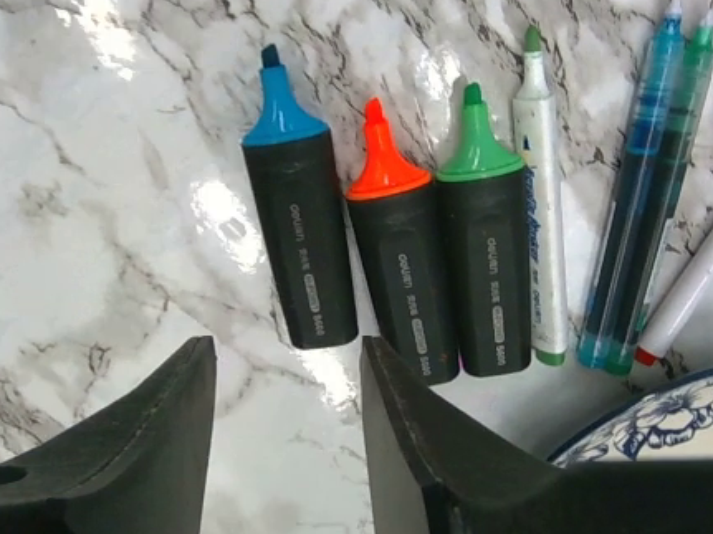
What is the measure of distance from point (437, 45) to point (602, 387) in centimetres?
13.7

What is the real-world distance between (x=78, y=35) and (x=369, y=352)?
13.7cm

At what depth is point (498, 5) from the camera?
0.193 meters

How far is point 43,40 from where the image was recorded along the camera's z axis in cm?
19.1

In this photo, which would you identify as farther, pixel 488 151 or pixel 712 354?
pixel 712 354

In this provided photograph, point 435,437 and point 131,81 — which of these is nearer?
point 435,437

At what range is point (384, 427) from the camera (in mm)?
96

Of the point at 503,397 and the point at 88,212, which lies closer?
the point at 88,212

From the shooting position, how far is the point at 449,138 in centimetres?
20.7

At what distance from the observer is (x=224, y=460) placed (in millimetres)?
252

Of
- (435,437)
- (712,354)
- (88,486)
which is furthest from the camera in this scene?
(712,354)

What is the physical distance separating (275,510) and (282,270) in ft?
0.365

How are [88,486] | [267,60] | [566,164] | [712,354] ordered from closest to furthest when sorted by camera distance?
[88,486], [267,60], [566,164], [712,354]

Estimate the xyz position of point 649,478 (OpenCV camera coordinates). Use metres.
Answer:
(0.015, 0.011, 0.035)

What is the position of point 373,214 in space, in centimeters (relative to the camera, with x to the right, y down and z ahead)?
(0.5, -1.6, 20.0)

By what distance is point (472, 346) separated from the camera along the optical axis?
222mm

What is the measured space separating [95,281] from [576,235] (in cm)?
16.5

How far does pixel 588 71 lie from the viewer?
20.1cm

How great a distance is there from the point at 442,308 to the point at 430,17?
0.091m

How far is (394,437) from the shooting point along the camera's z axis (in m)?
0.089

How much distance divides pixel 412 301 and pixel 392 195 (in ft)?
0.122

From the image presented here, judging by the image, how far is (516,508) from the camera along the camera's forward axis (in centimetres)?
4.3

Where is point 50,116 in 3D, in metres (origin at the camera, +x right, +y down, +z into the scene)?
(-0.097, -0.048, 0.200)
